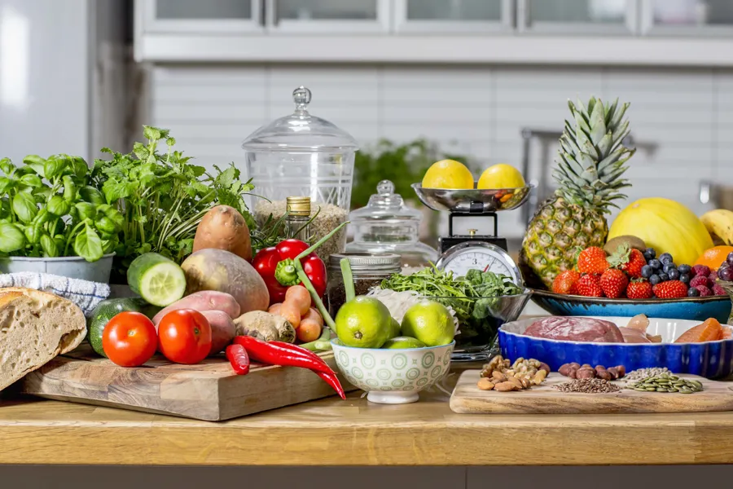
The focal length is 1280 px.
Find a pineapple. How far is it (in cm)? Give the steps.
Location: (578, 191)
Opposite edges: (541, 284), (616, 100)
Apparent span = √((616 - 541)² + (284 - 100)²) = 199 px
Physical span ≈ 27.8 cm
Depth = focal length × physical span / apparent span = 1280 × 27.8 / 199 = 178.8 cm
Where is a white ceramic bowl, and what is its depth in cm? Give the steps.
Location: (392, 370)
Opposite edges: (339, 368), (448, 370)
Apparent span = √((448 - 339)² + (370 - 368)²) = 109 px
Physical span ≈ 11.3 cm
Depth = focal length × physical span / apparent span = 1280 × 11.3 / 109 = 132.7 cm
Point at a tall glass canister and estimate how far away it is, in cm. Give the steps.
Location: (304, 169)
Opposite edges: (292, 93), (336, 251)
Apparent span = √((336 - 292)² + (251 - 93)²) = 164 px
Physical span ≈ 22.6 cm
Depth = focal length × physical span / apparent span = 1280 × 22.6 / 164 = 176.4 cm
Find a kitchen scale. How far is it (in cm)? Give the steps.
Location: (473, 241)
Opposite edges: (451, 189), (520, 285)
Apparent span = √((520 - 451)² + (285 - 189)²) = 118 px
Physical span ≈ 15.1 cm
Depth = focal length × physical span / apparent span = 1280 × 15.1 / 118 = 163.8 cm
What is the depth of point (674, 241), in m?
1.754
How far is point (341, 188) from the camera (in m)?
1.760
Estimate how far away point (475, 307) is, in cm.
146.2
